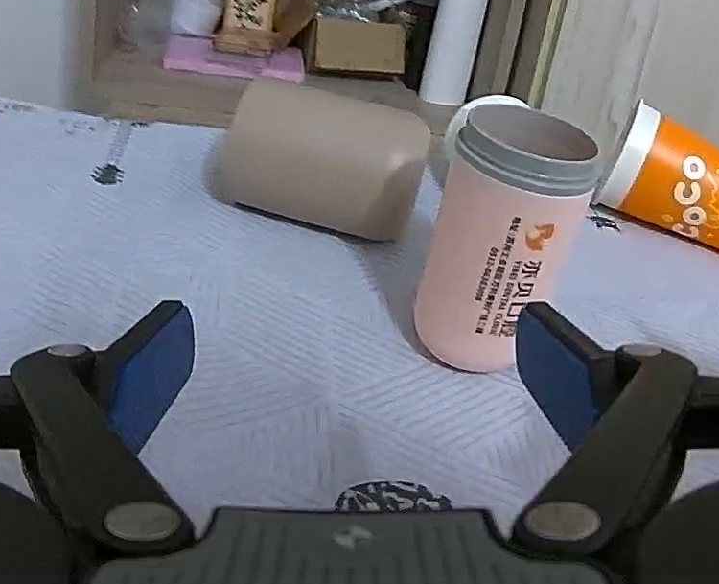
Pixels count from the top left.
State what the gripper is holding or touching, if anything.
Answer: The gripper is open and isn't holding anything.
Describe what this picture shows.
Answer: A black gripper with blue pads is open over a pale patterned cloth, with an upright open pink cup, a beige cylinder lying on its side, an orange cup on its side, and a cluttered shelf behind them.
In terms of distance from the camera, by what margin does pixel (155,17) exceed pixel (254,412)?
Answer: 56cm.
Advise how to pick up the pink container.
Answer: Grip it gently around the sides of its body and keep it upright, since its top is open.
